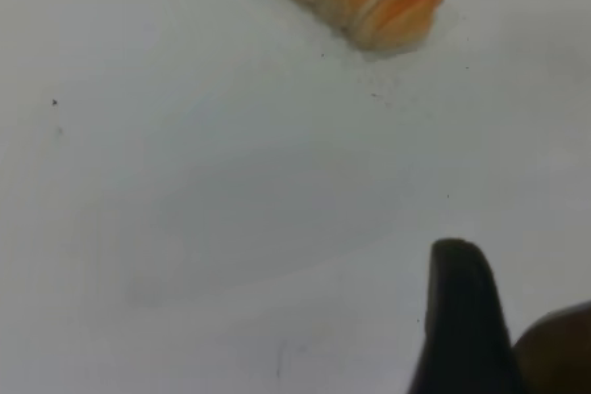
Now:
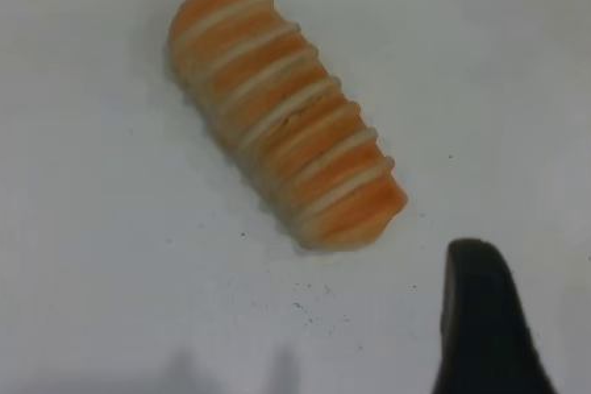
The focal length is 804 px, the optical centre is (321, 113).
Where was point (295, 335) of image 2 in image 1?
[376, 110]
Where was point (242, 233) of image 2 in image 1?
[323, 55]
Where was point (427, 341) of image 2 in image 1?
[478, 98]
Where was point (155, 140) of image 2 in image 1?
[248, 8]
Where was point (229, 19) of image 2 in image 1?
out of view
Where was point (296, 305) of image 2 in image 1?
[373, 92]
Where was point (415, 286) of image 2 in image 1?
[461, 65]
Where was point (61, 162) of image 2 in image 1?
[185, 33]
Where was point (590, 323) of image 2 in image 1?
out of view
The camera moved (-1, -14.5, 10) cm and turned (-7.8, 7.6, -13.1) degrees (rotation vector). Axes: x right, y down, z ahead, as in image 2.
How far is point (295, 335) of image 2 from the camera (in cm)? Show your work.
Same point in image 1: (376, 110)
Lens distortion: small
Corrected for the turn = (376, 110) rotated by (7.8, -7.6, 13.1) degrees = (282, 1)
Disparity in y = 1 − 335 = -334 px
Pixels from centre = 1 − 113 = -112 px
Depth = (focal length × move down − pixels from centre × move ahead) ÷ disparity = (804 × (-14.5) − (-112) × 10) ÷ (-334) = (-11658 − (-1120)) ÷ (-334) = -10538 ÷ (-334) = 31.6 cm
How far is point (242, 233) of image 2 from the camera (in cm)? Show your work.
Same point in image 1: (323, 55)
Lens distortion: small
Corrected for the turn = (323, 55) rotated by (7.8, -7.6, 13.1) degrees = (242, -67)
Disparity in y = -67 − 233 = -300 px
Pixels from centre = -67 − 113 = -180 px
Depth = (focal length × move down − pixels from centre × move ahead) ÷ disparity = (804 × (-14.5) − (-180) × 10) ÷ (-300) = (-11658 − (-1800)) ÷ (-300) = -9858 ÷ (-300) = 32.9 cm
